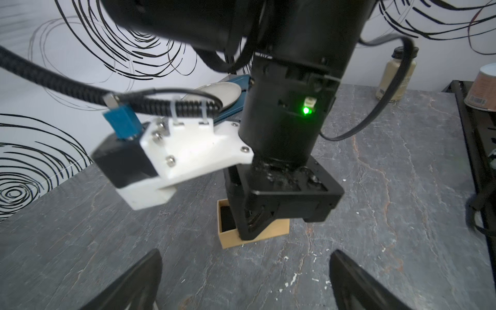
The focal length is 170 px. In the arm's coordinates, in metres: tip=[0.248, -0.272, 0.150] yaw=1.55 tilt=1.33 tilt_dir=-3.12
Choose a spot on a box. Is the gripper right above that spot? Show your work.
Box: pixel (279, 227)
Going straight down, the gripper lands: below the picture
Gap right in the picture ≈ 0.024 m
Gap up in the picture ≈ 0.076 m
Picture right, in the arm's axes = (cos(yaw), sin(yaw)) = (cos(1.55), sin(1.55)) = (0.021, 1.000)
Picture up, in the arm's axes = (-sin(yaw), cos(yaw)) = (-1.000, 0.021)
Move = gap right · picture right + gap up · picture up = 0.024 · (0.021, 1.000) + 0.076 · (-1.000, 0.021) = (-0.075, 0.026) m
Target = tip + move = (0.248, -0.272) + (-0.075, 0.026) = (0.173, -0.246) m
Distance to move = √((-0.075)² + 0.026²) = 0.079 m
Lined up (within 0.02 m)? 0.079 ≥ 0.02, so no
